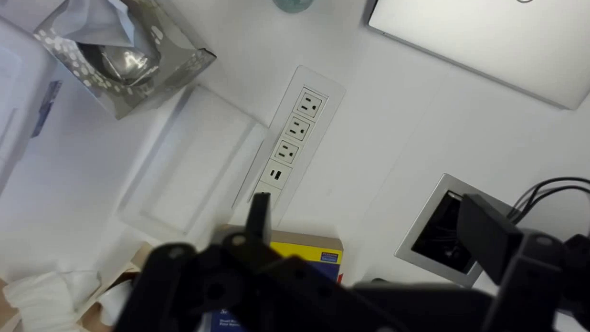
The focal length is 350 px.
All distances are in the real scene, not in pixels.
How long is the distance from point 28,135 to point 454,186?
571 mm

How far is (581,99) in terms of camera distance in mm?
519

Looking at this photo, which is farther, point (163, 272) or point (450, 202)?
point (450, 202)

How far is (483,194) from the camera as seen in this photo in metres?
0.559

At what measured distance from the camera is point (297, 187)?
53.6 cm

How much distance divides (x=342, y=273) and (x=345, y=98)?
289mm

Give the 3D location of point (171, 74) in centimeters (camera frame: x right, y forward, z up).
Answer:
(-12.5, 35.6, 9.3)

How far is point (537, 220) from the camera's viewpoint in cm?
57.9

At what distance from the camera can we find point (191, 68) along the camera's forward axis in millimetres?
372

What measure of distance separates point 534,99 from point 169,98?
52.5cm

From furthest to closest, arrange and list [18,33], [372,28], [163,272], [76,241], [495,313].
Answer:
[76,241], [372,28], [18,33], [163,272], [495,313]

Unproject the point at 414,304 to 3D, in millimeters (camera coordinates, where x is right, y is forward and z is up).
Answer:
(30, 89, -35)

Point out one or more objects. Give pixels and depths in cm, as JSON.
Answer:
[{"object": "outlet strip", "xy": [291, 143], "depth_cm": 51.6}]

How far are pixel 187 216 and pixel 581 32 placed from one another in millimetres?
621

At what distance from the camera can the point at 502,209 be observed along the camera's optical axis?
1.868 ft

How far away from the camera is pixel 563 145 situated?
1.791 feet

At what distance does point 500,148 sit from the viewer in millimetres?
540

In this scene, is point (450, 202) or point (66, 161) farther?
point (450, 202)
